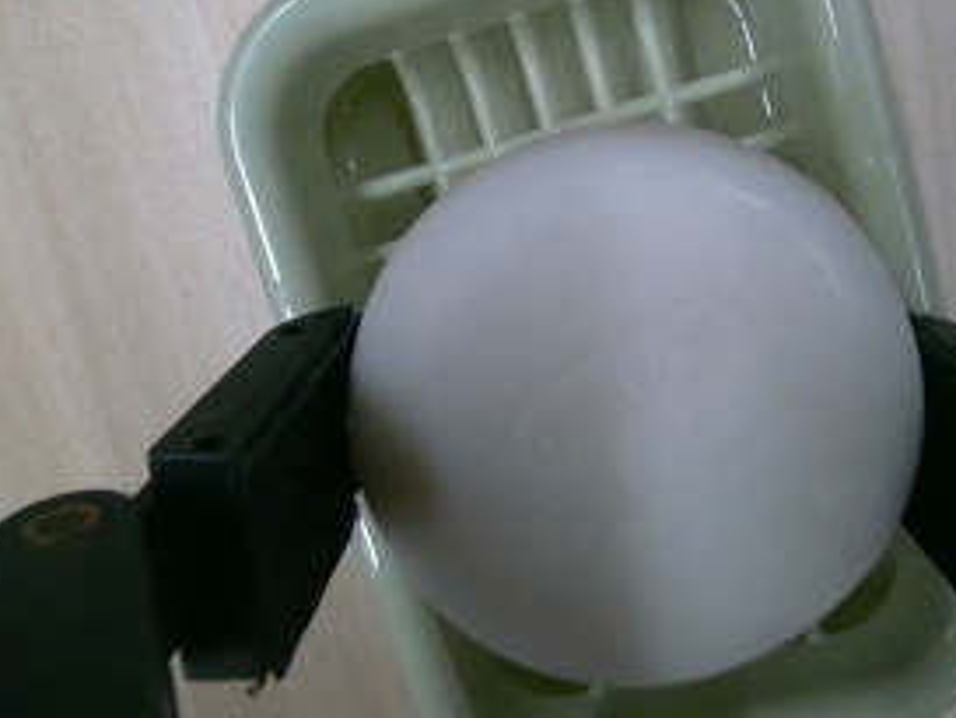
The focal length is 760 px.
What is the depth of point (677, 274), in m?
0.07
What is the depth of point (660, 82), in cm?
10.9
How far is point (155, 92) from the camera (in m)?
0.13
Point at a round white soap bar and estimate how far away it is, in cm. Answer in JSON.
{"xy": [635, 383], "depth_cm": 6.7}
